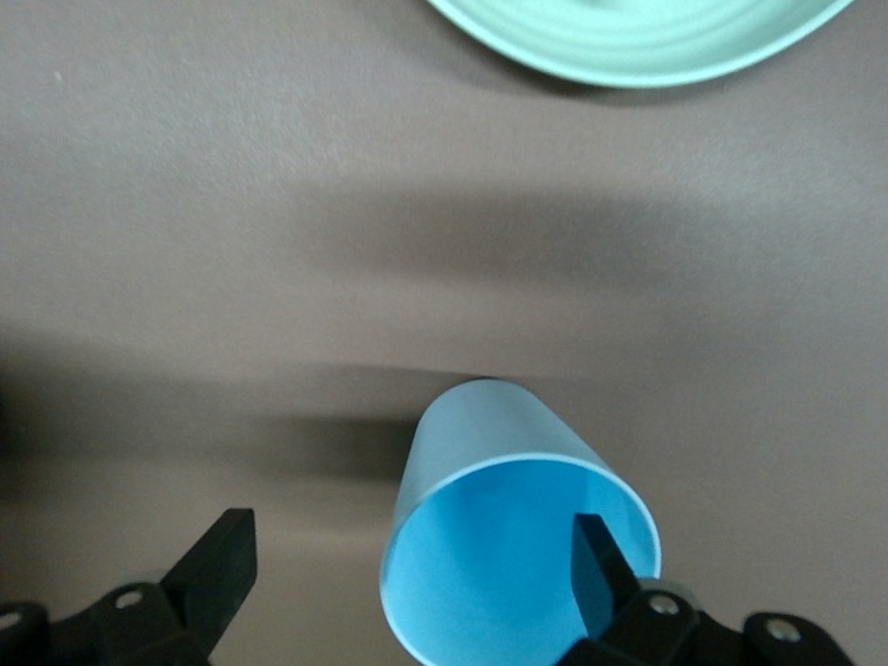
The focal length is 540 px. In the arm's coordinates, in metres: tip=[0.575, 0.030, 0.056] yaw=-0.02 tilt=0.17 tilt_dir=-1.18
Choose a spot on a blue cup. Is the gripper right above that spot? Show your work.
Blue cup: pixel (497, 482)
Spot straight below the gripper: (414, 542)
Error right in the picture ≈ 0.035 m
Error up in the picture ≈ -0.014 m, ignoring height (the point only appears above the landing spot because of the viewpoint)
Picture right, in the arm's axes = (cos(yaw), sin(yaw)) = (cos(-0.02), sin(-0.02)) = (1.000, -0.020)
Picture up, in the arm's axes = (-sin(yaw), cos(yaw)) = (0.020, 1.000)
Move = error right * picture right + error up * picture up = 0.035 * (1.000, -0.020) + (-0.014) * (0.020, 1.000) = (0.035, -0.015) m
Goal = tip + move = (0.575, 0.030) + (0.035, -0.015) = (0.610, 0.015) m
Distance to move = sqrt(0.035^2 + (-0.015)^2) = 0.038 m
Lined up (within 0.02 m)? 0.038 >= 0.02, so no
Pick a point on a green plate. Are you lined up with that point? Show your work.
Green plate: pixel (605, 42)
Spot straight below the gripper: (414, 542)
Error right in the picture ≈ 0.068 m
Error up in the picture ≈ 0.151 m
Picture right, in the arm's axes = (cos(yaw), sin(yaw)) = (cos(-0.02), sin(-0.02)) = (1.000, -0.020)
Picture up, in the arm's axes = (-sin(yaw), cos(yaw)) = (0.020, 1.000)
Move = error right * picture right + error up * picture up = 0.068 * (1.000, -0.020) + 0.151 * (0.020, 1.000) = (0.071, 0.150) m
Goal = tip + move = (0.575, 0.030) + (0.071, 0.150) = (0.646, 0.180) m
Distance to move = sqrt(0.071^2 + 0.150^2) = 0.166 m
Lined up (within 0.02 m)? 0.166 >= 0.02, so no
